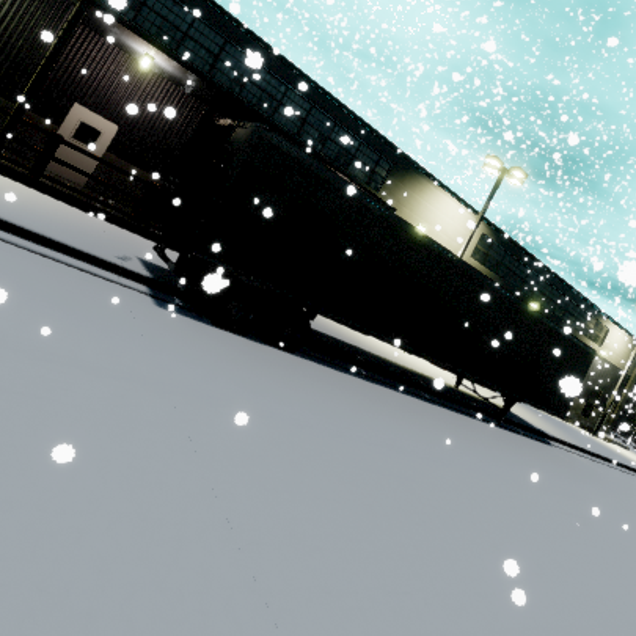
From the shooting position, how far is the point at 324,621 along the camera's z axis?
3.75 metres

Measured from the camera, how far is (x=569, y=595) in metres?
6.11

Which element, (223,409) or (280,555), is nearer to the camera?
(280,555)

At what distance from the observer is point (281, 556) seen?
13.8ft

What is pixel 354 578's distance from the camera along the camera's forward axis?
438cm

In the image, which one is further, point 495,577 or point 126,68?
point 126,68

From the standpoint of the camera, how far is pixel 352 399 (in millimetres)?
10196

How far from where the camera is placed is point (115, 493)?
4.03 m

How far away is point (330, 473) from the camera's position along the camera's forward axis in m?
6.21

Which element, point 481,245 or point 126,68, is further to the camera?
point 481,245

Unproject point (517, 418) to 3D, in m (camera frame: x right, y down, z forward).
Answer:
(7.72, 3.77, 18.93)

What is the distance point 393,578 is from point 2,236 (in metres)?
7.96

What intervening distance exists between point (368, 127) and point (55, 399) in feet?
60.3

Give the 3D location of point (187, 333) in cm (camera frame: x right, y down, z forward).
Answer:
(-209, 19, 895)

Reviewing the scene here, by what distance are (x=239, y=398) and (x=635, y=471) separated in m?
24.2

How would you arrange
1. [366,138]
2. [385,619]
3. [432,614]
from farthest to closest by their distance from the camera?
[366,138] > [432,614] > [385,619]

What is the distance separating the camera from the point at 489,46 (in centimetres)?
460

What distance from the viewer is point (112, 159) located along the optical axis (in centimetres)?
1895

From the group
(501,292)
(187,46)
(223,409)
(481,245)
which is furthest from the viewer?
(481,245)

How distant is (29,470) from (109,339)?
3.22 m

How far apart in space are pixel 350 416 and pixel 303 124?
14.2 meters

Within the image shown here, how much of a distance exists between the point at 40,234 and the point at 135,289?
1791mm

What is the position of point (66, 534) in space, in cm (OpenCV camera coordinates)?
(-145, 125, 345)
